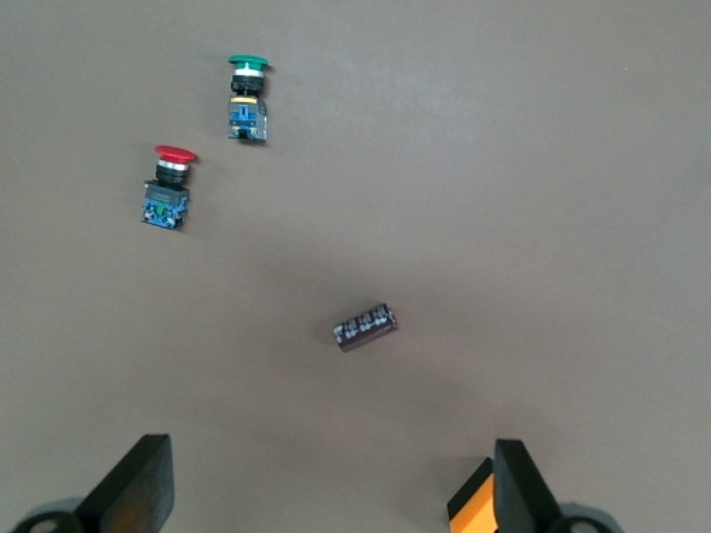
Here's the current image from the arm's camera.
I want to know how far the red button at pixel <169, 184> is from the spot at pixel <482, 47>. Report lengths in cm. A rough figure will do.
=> Somewhere around 34 cm.
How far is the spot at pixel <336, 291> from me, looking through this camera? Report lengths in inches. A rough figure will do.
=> It's 23 in away.
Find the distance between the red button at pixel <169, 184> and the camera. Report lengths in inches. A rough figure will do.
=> Maybe 21 in.
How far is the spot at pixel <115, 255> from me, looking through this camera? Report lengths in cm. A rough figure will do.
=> 59 cm or so.
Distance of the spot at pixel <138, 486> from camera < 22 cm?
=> Yep
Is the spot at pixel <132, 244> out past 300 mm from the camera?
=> Yep
